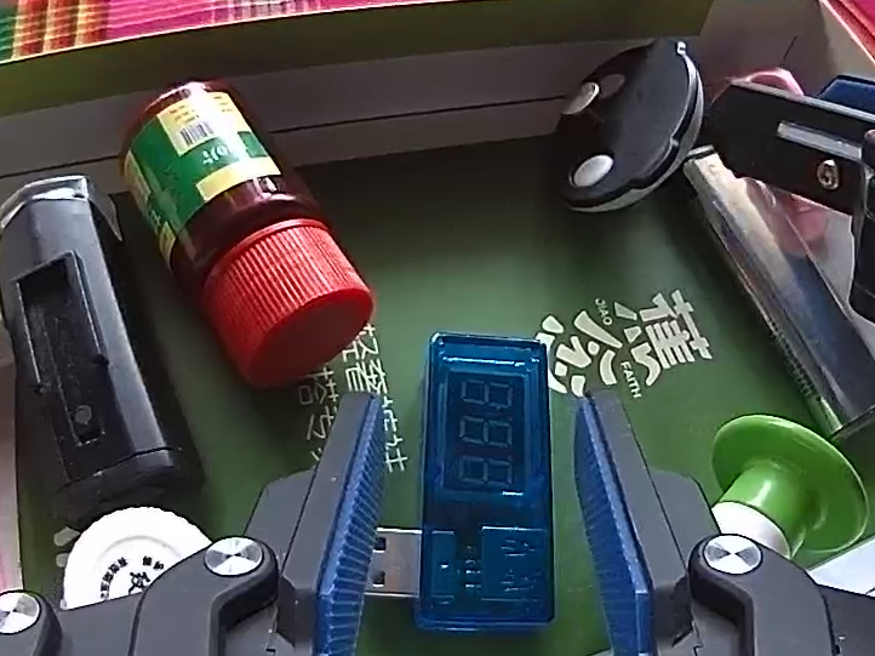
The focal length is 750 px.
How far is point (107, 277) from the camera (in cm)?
12.7
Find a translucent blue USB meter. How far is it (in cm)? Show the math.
Pixel: (485, 465)
Edges: (423, 482), (550, 485)
Size in pixels = sqrt((550 - 423)^2 + (485 - 482)^2) = 127 px
Physical size ≈ 2.1 cm
Distance from the camera = focal length * physical size / size in pixels = 750 * 2.1 / 127 = 12.4 cm
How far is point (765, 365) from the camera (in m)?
0.157
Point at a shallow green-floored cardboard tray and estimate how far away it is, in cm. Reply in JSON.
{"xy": [355, 27], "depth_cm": 15.9}
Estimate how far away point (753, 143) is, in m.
0.145
